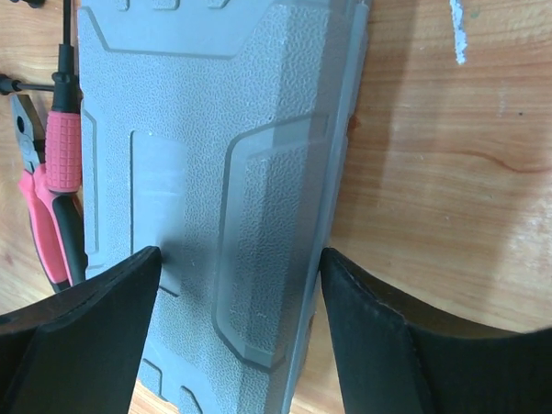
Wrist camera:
The gap between the jaw tips and the grey case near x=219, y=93 is about 6.7 cm.
